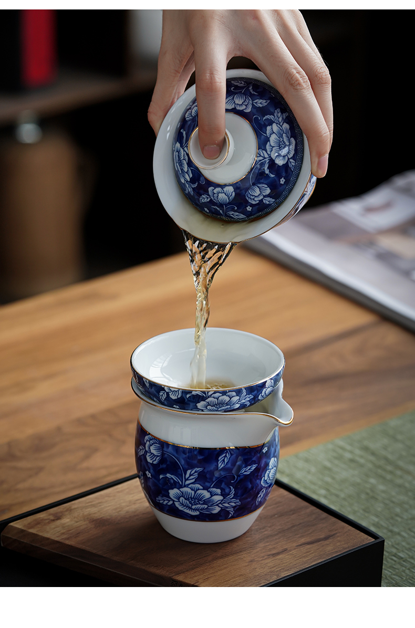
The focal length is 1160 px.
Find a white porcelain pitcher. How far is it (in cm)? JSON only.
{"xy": [209, 442], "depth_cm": 61.9}
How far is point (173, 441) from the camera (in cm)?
62.3
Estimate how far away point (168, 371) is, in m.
0.664
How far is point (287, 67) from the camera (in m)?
0.613
